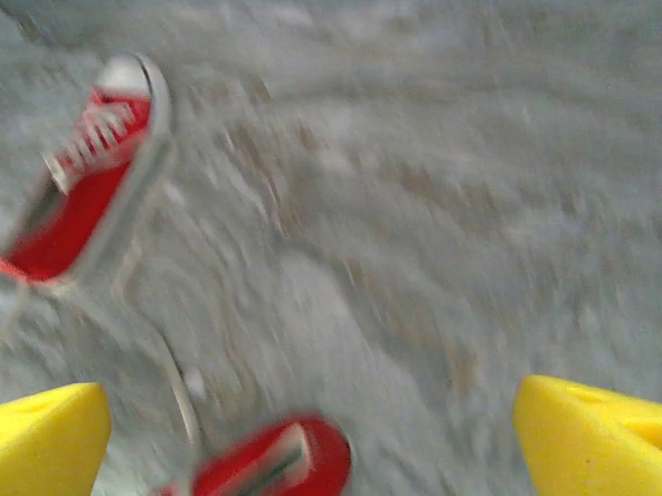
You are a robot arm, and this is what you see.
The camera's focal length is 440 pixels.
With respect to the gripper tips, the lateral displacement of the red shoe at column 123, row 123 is 6.9in to the left.
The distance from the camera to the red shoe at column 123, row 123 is 16.4in.
